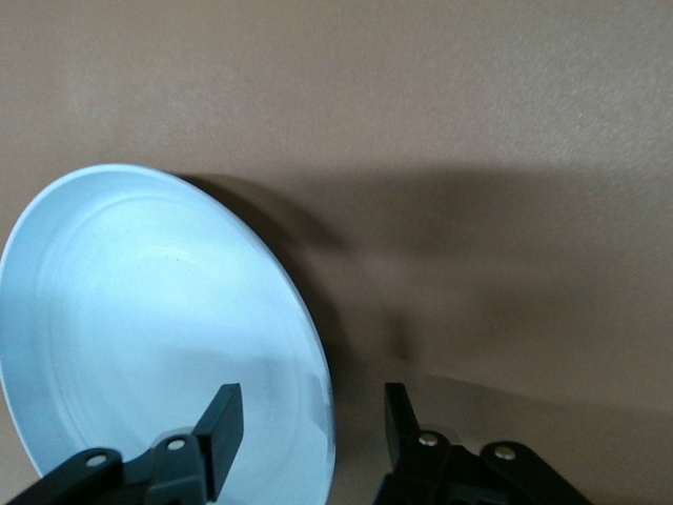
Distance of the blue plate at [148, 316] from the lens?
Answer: About 207 mm.
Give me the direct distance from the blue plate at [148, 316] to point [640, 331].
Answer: About 210 mm.
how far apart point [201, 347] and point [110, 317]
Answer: About 60 mm.
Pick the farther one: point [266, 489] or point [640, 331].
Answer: Point [266, 489].
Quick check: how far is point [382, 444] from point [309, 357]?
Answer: About 51 mm.
